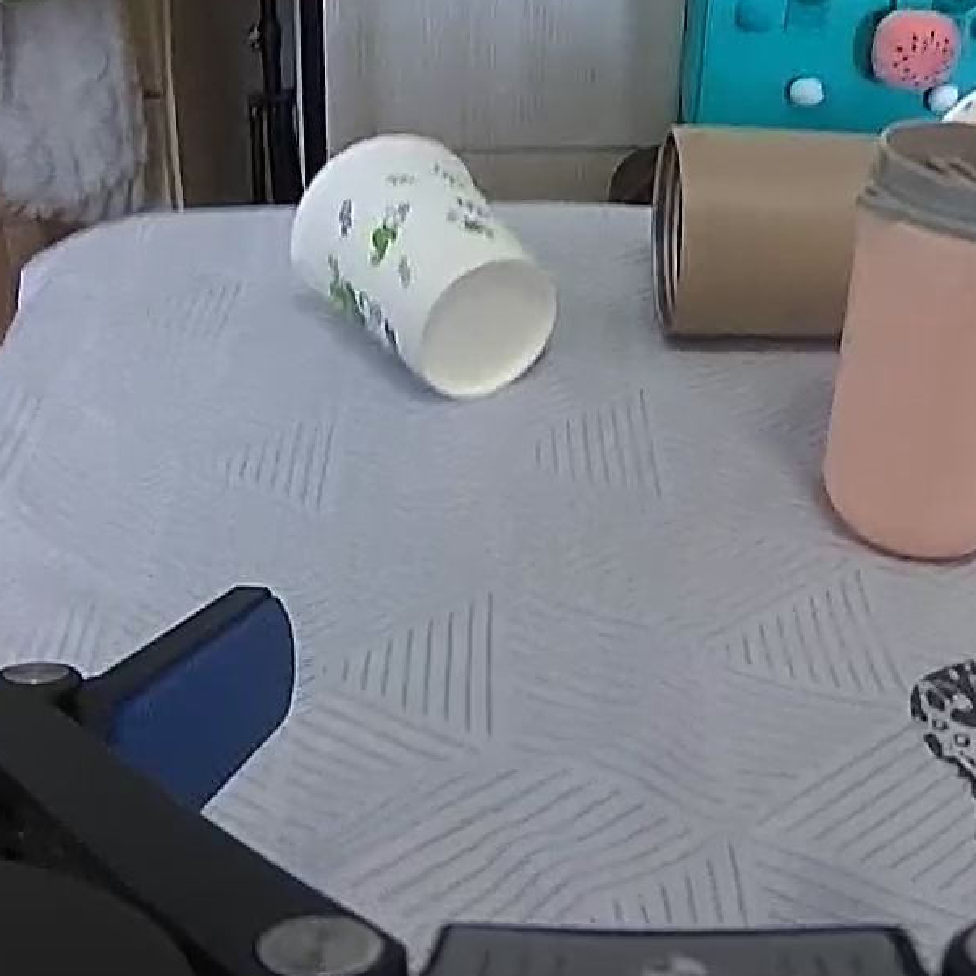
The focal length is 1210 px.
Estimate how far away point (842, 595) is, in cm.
31.9
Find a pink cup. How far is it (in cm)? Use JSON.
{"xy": [970, 257], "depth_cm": 28.6}
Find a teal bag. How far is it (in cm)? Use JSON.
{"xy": [808, 31], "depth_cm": 95.3}
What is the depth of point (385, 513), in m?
0.334
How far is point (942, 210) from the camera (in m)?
0.285
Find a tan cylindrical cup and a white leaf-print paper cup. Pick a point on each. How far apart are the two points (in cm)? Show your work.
Tan cylindrical cup: at (753, 212), depth: about 41.0 cm
White leaf-print paper cup: at (395, 235), depth: about 38.6 cm
Gap in the image plane: about 11.8 cm
Depth gap = 41.0 - 38.6 = 2.4 cm
Distance = sqrt(gap in the image plane^2 + depth gap^2) = sqrt(11.8^2 + 2.4^2) = 12.0 cm
